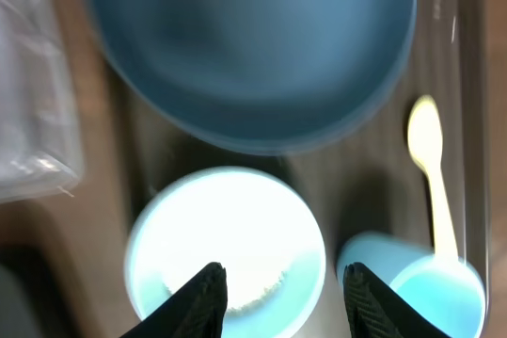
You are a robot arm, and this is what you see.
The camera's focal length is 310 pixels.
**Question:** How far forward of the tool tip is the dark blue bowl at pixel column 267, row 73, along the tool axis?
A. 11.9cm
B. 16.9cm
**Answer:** B.

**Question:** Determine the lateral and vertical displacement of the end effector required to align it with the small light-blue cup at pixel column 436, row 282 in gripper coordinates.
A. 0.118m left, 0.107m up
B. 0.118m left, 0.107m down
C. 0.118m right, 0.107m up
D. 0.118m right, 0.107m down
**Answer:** D.

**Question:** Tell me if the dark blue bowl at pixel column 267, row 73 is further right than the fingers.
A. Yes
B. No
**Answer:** B.

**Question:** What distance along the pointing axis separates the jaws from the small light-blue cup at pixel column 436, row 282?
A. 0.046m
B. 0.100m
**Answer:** B.

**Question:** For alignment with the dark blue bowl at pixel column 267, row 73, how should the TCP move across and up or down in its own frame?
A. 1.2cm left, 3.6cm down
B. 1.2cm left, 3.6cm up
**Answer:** B.

